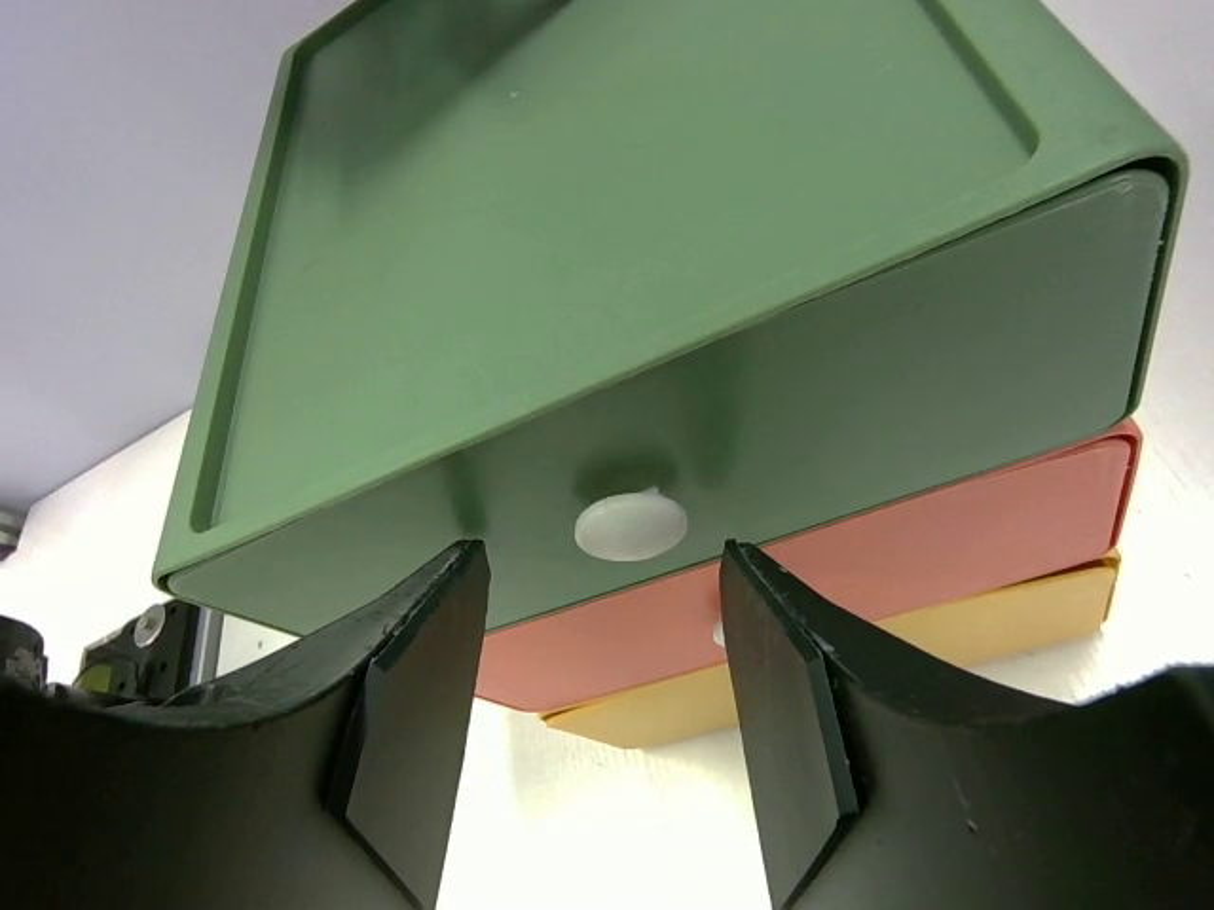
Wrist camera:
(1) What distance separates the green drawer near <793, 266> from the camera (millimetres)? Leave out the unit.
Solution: 114
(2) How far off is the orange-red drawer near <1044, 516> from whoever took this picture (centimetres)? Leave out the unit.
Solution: 17.4
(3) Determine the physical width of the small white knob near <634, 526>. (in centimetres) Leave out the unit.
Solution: 2.1
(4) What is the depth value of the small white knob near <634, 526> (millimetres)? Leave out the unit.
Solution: 142
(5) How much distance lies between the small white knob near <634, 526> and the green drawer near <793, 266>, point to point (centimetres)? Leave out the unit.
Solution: 5.6
